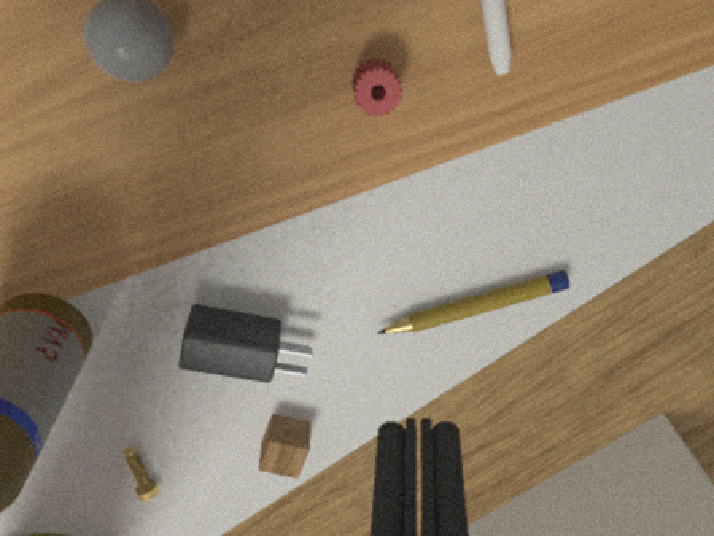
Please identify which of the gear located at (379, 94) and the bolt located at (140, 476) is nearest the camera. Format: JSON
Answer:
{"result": "gear"}
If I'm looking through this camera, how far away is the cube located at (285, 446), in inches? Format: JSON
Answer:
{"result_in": 15.3}
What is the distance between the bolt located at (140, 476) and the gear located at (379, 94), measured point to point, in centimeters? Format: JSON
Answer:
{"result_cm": 26.3}
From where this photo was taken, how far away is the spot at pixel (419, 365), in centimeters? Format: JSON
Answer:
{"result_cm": 39.5}
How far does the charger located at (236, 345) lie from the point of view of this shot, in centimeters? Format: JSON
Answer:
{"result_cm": 34.7}
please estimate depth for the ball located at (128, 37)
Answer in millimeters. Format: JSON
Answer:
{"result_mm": 272}
